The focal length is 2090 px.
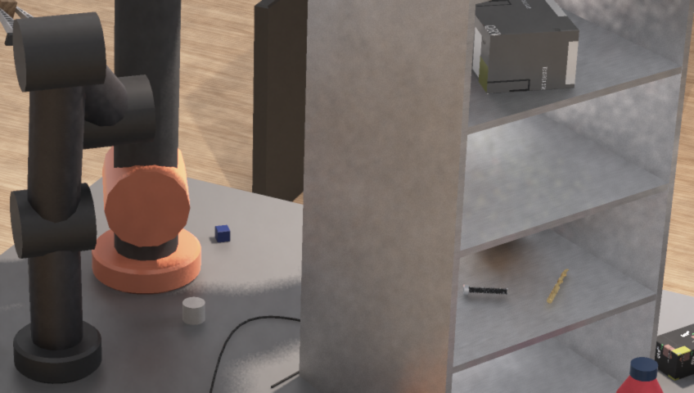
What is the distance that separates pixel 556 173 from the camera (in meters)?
2.330

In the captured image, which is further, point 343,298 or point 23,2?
point 23,2

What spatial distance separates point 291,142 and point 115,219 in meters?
1.777

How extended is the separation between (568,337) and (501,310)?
0.228 meters

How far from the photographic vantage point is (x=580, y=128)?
2421 mm

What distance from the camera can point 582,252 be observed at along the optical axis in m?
2.465

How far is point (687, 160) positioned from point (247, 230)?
208.3cm

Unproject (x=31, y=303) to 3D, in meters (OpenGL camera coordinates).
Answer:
(-0.369, -0.125, -2.439)

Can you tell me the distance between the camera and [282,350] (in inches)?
99.76

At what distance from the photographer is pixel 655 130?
91.16 inches

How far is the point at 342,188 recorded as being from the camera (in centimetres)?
230.2

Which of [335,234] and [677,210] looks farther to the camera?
[677,210]

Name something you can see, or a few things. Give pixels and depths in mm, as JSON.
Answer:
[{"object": "cylinder", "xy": [193, 310], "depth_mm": 2572}, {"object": "block", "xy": [223, 233], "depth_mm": 2769}]

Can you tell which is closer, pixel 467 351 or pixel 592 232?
pixel 467 351

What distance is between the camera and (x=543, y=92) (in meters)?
2.179

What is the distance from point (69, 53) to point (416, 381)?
51.6 cm

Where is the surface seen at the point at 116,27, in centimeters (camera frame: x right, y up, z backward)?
(-28.0, 20.5, -253.3)

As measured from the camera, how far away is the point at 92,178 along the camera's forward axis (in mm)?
4516
